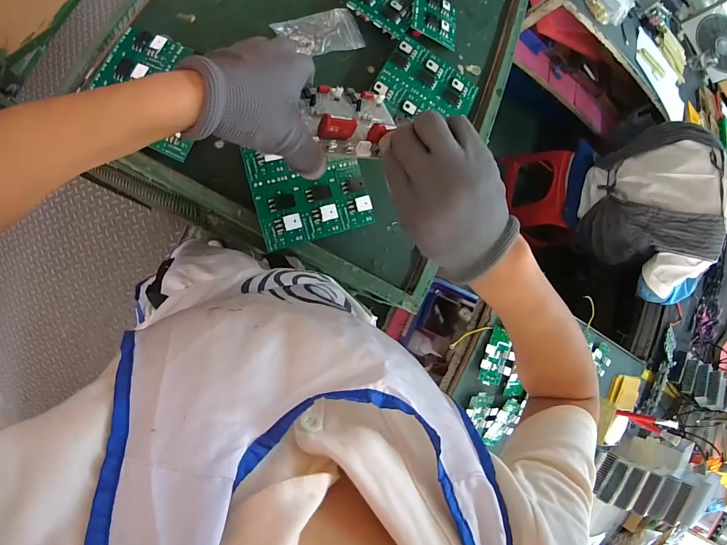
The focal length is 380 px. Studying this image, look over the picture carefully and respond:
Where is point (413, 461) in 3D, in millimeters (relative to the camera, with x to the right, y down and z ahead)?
(32, 108, 201)

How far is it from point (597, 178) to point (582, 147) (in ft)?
0.508

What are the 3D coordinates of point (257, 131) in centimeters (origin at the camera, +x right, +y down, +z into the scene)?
(-6.2, -8.5, 21.2)

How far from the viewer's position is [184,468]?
0.136 metres

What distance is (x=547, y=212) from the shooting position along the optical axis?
1255mm

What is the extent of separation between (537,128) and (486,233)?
176.4 cm

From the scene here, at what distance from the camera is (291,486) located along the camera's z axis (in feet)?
0.479

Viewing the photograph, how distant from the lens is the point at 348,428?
0.655 feet

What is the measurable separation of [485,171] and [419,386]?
0.150 metres

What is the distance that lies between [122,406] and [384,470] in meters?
0.135

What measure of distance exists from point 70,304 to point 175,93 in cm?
134.5

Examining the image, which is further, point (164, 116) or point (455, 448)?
point (455, 448)

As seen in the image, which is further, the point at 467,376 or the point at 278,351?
the point at 467,376

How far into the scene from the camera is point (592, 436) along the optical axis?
282 mm

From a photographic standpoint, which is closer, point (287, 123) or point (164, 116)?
point (164, 116)

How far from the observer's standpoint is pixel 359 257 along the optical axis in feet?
1.559

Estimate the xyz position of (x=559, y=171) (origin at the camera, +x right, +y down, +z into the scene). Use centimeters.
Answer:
(71.8, -34.4, 121.6)

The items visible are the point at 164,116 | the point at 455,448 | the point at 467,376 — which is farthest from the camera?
the point at 467,376

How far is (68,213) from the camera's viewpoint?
1.052 metres

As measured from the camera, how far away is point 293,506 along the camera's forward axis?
138 millimetres

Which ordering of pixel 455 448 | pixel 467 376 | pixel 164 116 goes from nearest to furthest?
pixel 164 116 < pixel 455 448 < pixel 467 376

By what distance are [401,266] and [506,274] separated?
0.215 metres

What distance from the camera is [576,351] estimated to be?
30.4 centimetres
